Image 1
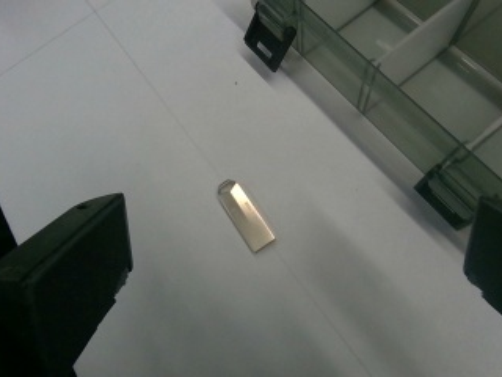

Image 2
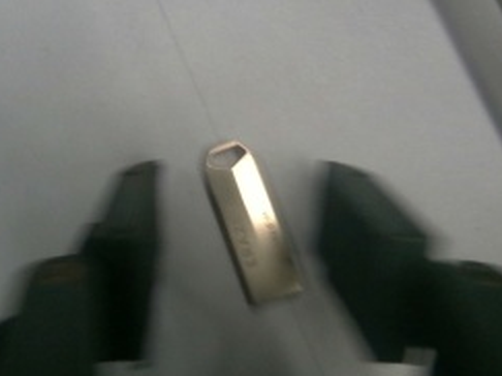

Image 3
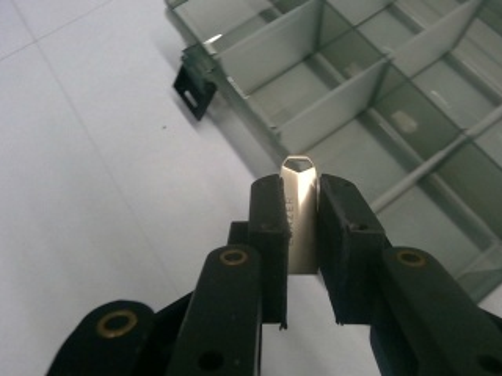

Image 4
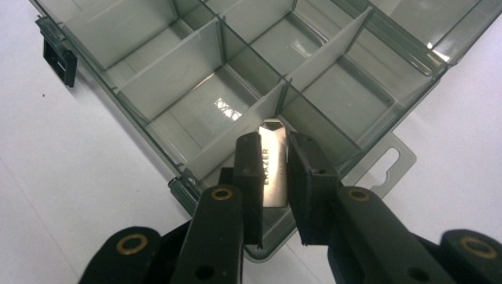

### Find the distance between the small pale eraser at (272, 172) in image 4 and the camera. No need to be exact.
9 cm

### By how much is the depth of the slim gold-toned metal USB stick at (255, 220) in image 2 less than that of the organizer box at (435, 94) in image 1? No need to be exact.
6 cm

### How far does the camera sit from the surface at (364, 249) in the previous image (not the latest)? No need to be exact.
7 cm

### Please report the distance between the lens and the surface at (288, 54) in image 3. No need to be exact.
19 cm

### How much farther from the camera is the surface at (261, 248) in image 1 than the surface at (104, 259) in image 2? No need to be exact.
9 cm

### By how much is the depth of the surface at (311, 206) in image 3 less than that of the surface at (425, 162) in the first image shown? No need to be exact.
5 cm

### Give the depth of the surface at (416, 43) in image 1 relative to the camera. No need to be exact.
14 cm

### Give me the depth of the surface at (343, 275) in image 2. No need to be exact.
8 cm

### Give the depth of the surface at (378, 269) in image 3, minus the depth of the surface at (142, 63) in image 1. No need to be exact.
-14 cm

